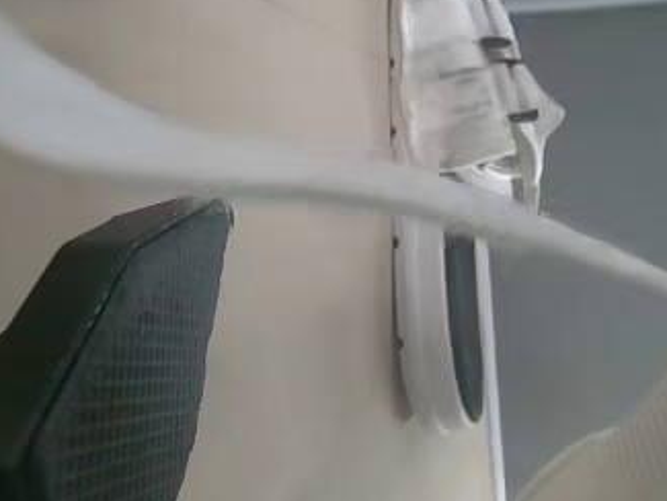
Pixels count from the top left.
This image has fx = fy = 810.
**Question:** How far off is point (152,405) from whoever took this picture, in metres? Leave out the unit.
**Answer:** 0.079

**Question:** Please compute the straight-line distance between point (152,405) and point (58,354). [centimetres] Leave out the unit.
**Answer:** 1.4

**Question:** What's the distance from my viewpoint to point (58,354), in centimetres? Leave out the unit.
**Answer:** 6.7

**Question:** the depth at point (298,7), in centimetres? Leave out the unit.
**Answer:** 26.0

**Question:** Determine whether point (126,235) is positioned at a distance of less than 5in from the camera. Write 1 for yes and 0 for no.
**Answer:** 1

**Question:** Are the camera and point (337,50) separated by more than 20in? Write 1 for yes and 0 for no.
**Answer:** 0

